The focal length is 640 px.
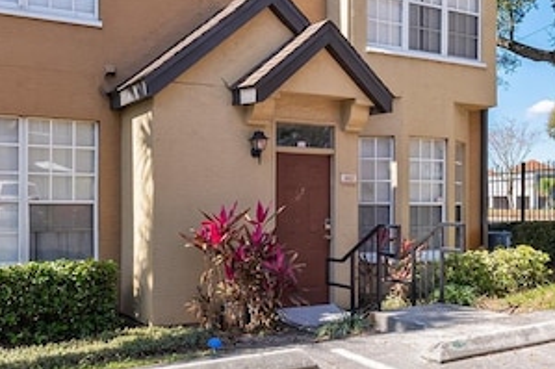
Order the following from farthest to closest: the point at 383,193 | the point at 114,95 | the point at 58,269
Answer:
the point at 383,193
the point at 114,95
the point at 58,269

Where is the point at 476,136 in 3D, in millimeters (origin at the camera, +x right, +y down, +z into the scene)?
(4044, -1033, 13859)

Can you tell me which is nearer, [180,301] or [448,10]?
[180,301]

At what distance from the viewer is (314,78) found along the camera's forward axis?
935 centimetres

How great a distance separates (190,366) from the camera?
19.6 feet

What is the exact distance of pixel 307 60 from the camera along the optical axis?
29.8ft

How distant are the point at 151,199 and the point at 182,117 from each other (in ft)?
3.88

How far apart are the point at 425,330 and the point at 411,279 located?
6.68 feet

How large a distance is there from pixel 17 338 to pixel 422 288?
6.16 m

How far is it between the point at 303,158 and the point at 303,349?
3361 millimetres

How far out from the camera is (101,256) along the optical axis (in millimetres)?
9030

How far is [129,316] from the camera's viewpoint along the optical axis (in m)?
8.91

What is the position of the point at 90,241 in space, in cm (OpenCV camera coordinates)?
(-271, 83, 899)

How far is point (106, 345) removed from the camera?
7103 millimetres

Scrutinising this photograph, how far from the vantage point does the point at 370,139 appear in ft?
37.8

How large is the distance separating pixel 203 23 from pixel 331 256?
4169 millimetres

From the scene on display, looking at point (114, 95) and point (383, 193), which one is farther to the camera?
point (383, 193)

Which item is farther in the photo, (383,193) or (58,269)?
(383,193)

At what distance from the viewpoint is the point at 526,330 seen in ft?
25.7

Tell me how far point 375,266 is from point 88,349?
15.4 feet

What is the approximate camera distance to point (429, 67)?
12.2 m

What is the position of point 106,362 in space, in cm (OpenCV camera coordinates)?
(-180, 187, 663)

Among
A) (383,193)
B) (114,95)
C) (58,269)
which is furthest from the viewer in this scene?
(383,193)
